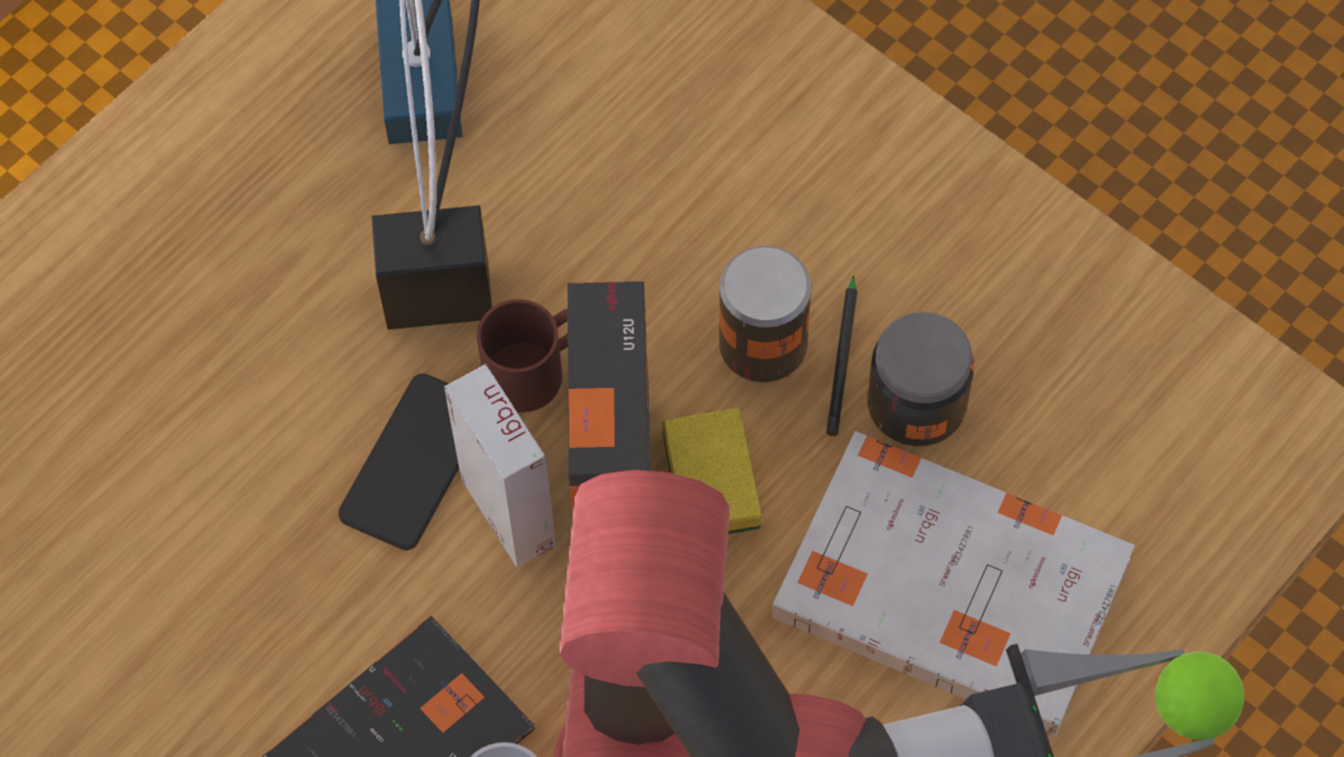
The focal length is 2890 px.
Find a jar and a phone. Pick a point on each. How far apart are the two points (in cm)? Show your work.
Jar: at (920, 378), depth: about 230.1 cm
Phone: at (405, 469), depth: about 236.6 cm
Gap in the image plane: about 42.2 cm
Depth gap = 236.6 - 230.1 = 6.5 cm
Total distance = sqrt(gap in the image plane^2 + depth gap^2) = sqrt(42.2^2 + 6.5^2) = 42.7 cm
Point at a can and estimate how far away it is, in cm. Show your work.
Location: (764, 313)
Opposite edges: (719, 314), (809, 314)
Size in the image = 809 - 719 = 90 px
True size: about 7.2 cm
Distance = focal length * true size / size in the image = 2890 * 7.2 / 90 = 231.2 cm
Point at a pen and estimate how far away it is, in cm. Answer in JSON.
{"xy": [842, 359], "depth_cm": 240.3}
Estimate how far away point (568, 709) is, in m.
2.12
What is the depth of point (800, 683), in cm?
228.9
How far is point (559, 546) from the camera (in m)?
2.34
